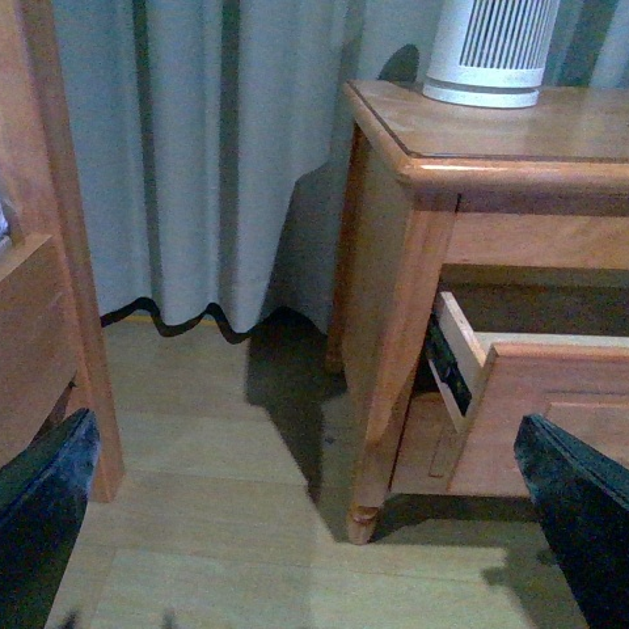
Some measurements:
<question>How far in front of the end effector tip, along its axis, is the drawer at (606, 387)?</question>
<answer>Looks like 200 mm.</answer>
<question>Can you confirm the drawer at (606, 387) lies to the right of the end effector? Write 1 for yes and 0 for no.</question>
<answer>1</answer>
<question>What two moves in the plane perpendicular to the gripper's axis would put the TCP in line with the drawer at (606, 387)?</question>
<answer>Move the gripper 224 mm to the right and 141 mm down.</answer>
